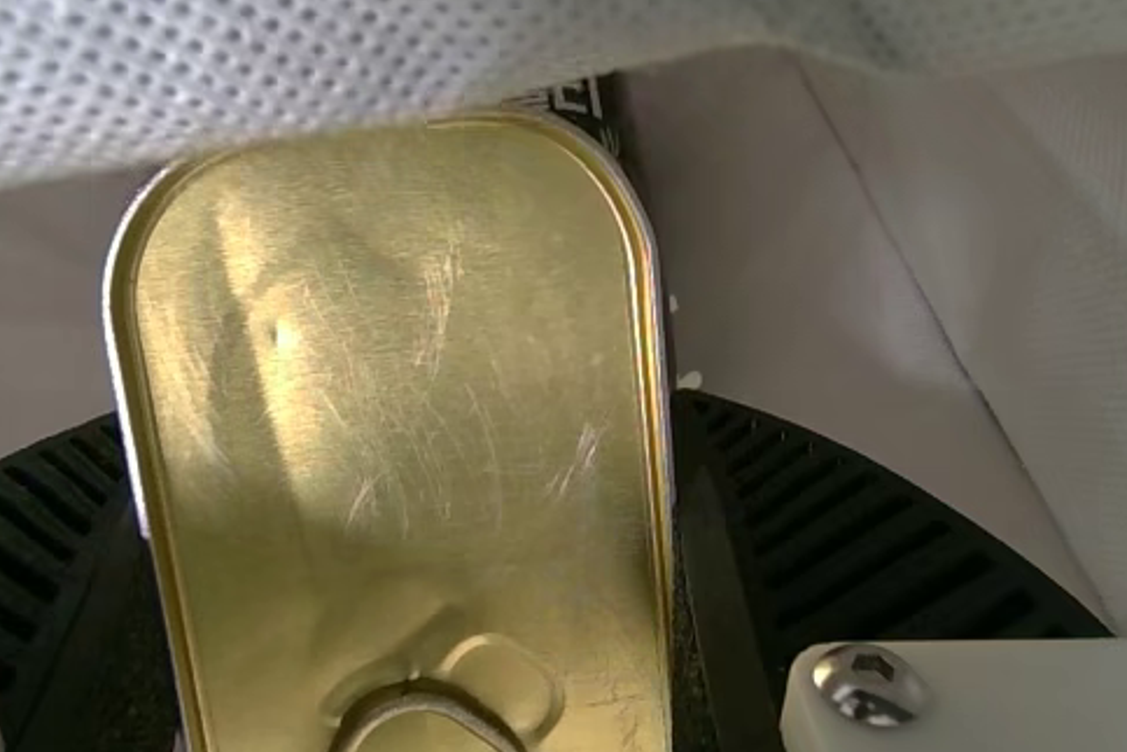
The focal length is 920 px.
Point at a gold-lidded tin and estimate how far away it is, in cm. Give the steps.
Location: (386, 339)
Opposite edges: (156, 549), (669, 502)
Span in the image = √((669 − 156)² + (549 − 502)²) = 515 px
Actual span ≈ 5.3 cm
Distance from the camera = focal length × actual span ÷ span in the image = 920 × 5.3 ÷ 515 = 9.5 cm
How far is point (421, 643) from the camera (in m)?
0.096
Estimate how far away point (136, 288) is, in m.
0.089
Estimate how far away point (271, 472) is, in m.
0.092
